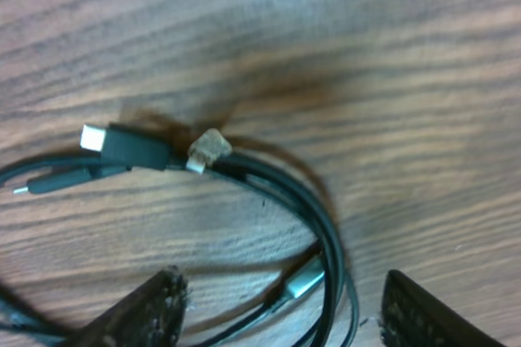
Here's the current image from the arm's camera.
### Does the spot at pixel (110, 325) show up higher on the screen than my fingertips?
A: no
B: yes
A: no

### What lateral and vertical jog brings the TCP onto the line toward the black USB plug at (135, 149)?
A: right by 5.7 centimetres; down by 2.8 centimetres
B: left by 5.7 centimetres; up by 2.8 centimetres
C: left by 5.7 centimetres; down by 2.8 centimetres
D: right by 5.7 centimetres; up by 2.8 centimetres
B: left by 5.7 centimetres; up by 2.8 centimetres

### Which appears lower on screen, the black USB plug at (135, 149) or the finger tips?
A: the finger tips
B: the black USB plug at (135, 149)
A: the finger tips

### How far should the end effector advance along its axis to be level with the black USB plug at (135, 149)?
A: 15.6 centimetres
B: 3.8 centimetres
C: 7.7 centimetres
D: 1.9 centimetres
B: 3.8 centimetres

